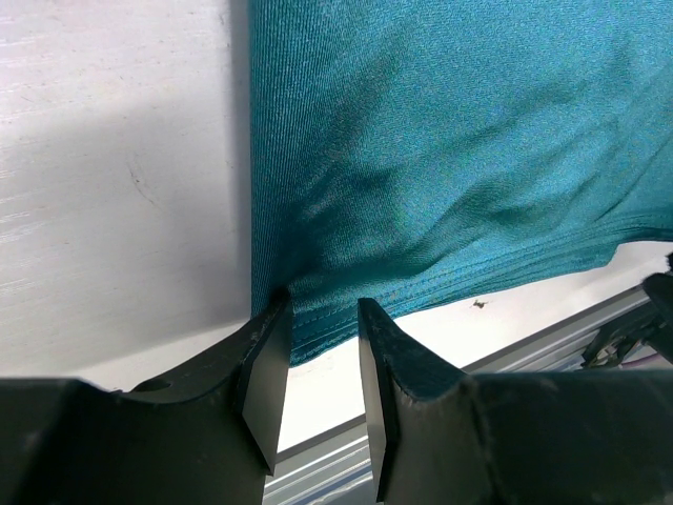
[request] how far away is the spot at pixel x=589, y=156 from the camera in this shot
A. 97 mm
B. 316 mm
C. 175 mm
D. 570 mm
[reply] C.
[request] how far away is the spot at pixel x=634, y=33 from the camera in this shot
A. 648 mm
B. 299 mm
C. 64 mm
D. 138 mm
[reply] D.
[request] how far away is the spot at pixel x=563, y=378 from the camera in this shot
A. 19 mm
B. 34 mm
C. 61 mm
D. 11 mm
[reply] B.
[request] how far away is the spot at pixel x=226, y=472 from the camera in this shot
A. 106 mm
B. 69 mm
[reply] B.
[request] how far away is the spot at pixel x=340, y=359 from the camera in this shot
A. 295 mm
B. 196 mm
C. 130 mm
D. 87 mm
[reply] B.
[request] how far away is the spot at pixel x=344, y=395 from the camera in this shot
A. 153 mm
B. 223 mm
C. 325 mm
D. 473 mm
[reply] B.
